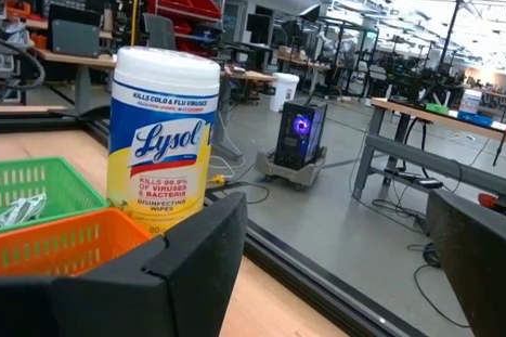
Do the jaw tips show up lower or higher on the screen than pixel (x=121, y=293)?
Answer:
higher
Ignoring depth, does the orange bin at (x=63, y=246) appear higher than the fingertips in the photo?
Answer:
no
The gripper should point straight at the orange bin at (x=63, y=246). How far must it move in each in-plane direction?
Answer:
left 228 mm and down 143 mm
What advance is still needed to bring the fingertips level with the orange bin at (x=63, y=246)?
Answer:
167 mm
